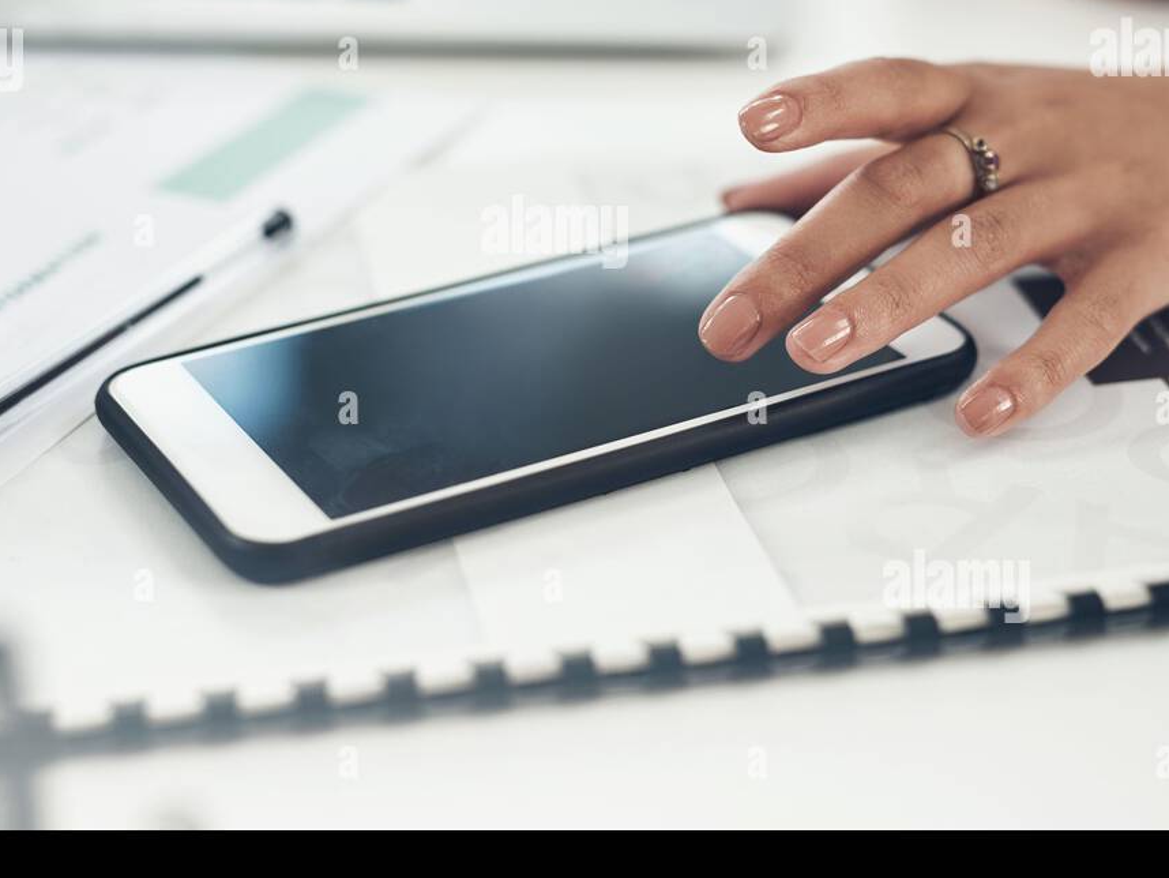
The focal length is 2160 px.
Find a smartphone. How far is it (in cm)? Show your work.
Position in the image: (488, 400)
Endpoints: (141, 462), (948, 321)
Size in pixels = sqrt((948 - 141)^2 + (462 - 321)^2) = 819 px
Real size ≈ 14.4 cm
Distance = focal length * real size / size in pixels = 2160 * 14.4 / 819 = 38.0 cm
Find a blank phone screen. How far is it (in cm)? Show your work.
Position in the image: (495, 372)
Endpoints: (235, 420), (893, 351)
Size in pixels = sqrt((893 - 235)^2 + (420 - 351)^2) = 662 px
Real size ≈ 11.8 cm
Distance = focal length * real size / size in pixels = 2160 * 11.8 / 662 = 38.5 cm
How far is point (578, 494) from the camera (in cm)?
36.7
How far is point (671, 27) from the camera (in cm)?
53.7
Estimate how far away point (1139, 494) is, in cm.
37.5
